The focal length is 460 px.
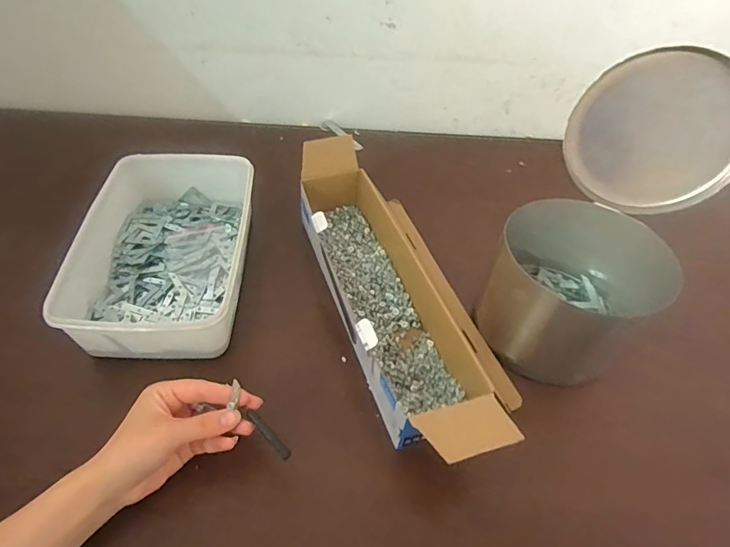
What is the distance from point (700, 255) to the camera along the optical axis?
637 mm

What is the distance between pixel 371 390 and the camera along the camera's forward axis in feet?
1.522

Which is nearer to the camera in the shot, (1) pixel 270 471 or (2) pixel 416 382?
(1) pixel 270 471

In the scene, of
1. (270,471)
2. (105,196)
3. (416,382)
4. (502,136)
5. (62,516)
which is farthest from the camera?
(502,136)

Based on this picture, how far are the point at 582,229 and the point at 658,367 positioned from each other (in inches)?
6.96

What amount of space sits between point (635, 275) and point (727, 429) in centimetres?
17.6

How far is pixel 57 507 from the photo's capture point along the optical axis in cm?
31.6

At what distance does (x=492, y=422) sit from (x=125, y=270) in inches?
17.02

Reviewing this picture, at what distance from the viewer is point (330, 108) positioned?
818 mm

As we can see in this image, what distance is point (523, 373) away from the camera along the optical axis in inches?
19.57

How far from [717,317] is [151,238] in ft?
2.254

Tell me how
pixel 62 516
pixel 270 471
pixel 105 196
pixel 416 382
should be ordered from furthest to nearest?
pixel 105 196 > pixel 416 382 > pixel 270 471 > pixel 62 516

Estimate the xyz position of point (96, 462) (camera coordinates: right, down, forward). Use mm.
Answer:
(-209, 147, 337)

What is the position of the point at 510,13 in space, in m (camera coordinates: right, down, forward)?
(0.213, -0.385, 0.702)

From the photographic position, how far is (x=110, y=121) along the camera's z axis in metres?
0.787

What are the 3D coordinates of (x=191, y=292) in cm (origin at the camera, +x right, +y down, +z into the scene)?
(-19.7, 2.1, 50.3)

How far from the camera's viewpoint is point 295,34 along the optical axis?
2.407ft

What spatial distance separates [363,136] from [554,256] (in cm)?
39.5

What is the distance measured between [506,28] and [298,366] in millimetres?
597

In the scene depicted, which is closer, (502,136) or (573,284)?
(573,284)

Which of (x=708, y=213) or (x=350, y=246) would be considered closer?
(x=350, y=246)

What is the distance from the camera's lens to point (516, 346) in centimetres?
49.2

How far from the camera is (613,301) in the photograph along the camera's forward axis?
53.9 centimetres
